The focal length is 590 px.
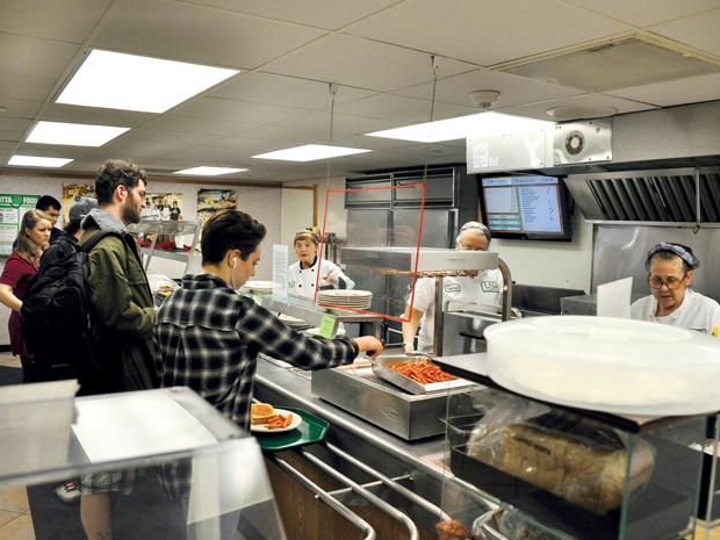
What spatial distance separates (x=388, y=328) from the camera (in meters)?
6.67

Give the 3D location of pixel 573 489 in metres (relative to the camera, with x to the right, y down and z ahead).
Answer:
(0.37, 0.38, 1.04)

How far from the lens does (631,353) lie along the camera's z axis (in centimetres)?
92

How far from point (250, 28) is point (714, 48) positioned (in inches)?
74.2

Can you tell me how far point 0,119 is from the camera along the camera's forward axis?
4.39 m

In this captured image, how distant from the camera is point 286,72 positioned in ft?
9.82

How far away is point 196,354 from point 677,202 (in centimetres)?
376

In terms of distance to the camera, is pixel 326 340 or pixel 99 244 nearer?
pixel 326 340

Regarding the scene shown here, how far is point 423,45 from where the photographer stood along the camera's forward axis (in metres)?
2.51

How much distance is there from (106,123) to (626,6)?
379 cm

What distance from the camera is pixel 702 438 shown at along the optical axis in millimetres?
1057

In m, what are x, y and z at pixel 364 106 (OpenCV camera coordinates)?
(0.03, -1.03, 3.72)

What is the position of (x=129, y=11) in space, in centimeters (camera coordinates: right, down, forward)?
(-85, -96, 219)

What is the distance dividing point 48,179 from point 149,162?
2646mm

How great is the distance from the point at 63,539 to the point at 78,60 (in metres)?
2.14

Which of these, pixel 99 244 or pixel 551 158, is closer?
pixel 99 244

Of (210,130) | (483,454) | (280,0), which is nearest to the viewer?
(483,454)

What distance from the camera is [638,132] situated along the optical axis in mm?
3771

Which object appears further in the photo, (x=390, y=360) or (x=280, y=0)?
(x=390, y=360)

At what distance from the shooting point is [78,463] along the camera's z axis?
0.79 m

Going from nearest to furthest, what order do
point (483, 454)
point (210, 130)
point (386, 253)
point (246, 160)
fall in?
point (483, 454)
point (386, 253)
point (210, 130)
point (246, 160)

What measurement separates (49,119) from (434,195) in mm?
3889

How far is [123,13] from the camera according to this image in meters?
2.22
